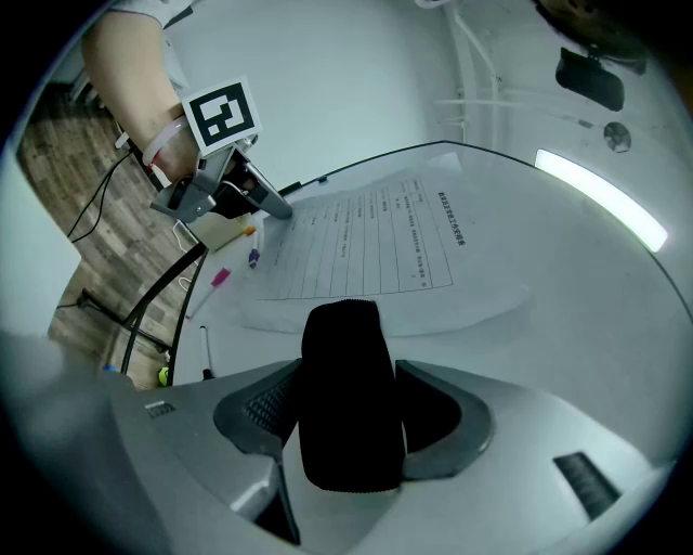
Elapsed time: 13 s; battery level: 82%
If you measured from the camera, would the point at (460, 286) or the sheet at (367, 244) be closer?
The nearer one is the point at (460, 286).

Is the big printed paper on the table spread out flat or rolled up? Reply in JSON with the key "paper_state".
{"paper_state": "spread out flat"}

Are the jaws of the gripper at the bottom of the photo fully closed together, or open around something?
They are open around a black object held between them.

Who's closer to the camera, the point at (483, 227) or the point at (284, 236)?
The point at (483, 227) is closer to the camera.

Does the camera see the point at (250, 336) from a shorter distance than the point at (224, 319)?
Yes.

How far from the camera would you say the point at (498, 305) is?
Its depth is about 104 millimetres.

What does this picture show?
A fisheye view over a white table shows a gripper holding a black object in front of a large printed sheet, with markers to the left and a person's arm with a second gripper device at the upper left.

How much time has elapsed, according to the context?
The elapsed time is 13 s.

